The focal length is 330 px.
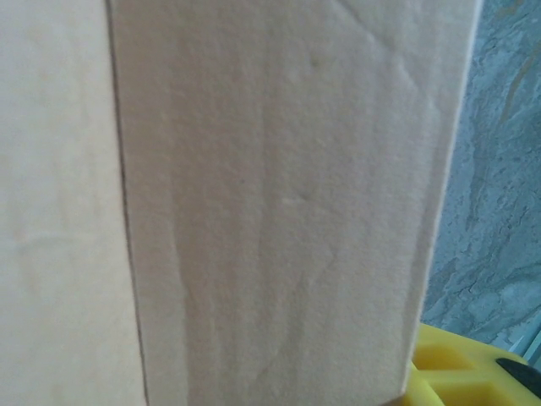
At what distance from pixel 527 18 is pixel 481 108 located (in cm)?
3.4

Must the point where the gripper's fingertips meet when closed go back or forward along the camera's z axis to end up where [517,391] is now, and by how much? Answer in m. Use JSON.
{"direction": "back", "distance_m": 0.040}

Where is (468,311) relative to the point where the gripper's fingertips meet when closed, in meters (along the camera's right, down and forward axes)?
(0.093, 0.018, 0.068)

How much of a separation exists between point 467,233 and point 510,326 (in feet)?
0.185

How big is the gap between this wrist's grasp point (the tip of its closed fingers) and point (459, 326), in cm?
11.7

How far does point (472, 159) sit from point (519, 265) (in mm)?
57

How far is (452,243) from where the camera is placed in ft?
0.494

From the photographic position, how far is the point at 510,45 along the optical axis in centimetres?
12.6

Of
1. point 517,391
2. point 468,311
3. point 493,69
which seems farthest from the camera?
point 468,311

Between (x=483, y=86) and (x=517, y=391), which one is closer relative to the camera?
(x=517, y=391)

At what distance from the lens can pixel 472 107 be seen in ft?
0.437

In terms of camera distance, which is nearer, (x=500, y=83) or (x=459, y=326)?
(x=500, y=83)

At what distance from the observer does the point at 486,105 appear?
13.3 cm

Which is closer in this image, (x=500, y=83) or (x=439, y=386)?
(x=439, y=386)

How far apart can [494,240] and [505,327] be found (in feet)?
0.158

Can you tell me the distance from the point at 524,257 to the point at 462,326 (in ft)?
0.143

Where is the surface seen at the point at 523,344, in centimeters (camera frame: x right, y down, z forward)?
(12.4, 7.0, 16.3)

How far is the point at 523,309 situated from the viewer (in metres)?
0.158

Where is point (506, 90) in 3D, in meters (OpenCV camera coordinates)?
(0.092, -0.045, 0.131)

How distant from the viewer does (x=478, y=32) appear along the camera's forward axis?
0.410 ft

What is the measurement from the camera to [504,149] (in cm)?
13.7

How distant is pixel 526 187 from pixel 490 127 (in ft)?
0.104

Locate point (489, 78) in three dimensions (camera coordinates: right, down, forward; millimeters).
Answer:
(85, -49, 130)

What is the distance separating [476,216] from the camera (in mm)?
146

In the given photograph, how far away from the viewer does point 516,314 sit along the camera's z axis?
0.520 ft

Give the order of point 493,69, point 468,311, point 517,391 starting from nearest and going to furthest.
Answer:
point 517,391
point 493,69
point 468,311

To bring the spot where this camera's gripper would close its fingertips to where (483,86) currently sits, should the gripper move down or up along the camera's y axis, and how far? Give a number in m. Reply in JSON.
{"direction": "up", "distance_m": 0.082}
